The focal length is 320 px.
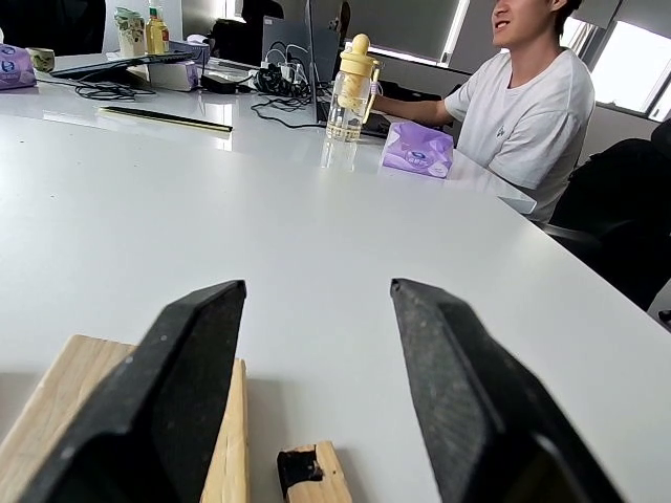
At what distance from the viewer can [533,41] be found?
847mm

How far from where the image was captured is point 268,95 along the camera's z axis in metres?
0.964

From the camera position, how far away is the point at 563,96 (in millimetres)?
803

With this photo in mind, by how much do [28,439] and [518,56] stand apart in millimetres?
1179

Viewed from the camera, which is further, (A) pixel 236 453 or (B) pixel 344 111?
(B) pixel 344 111

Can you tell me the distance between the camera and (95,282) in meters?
0.211

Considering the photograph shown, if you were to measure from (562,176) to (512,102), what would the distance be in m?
0.244

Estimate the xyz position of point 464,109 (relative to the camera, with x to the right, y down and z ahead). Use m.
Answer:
(0.442, -0.526, 1.045)

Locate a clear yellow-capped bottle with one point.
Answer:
(353, 89)

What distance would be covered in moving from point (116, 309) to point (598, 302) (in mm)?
423

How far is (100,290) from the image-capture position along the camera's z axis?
205mm

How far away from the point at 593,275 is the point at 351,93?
51.8 centimetres

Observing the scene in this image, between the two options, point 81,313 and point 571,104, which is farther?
point 571,104

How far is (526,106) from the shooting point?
847 millimetres

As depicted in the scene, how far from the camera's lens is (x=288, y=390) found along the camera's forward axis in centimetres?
17.2

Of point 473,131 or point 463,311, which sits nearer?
point 463,311

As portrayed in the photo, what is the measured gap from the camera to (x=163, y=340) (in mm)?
64

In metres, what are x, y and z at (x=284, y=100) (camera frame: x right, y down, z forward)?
(-0.136, -0.509, 0.955)
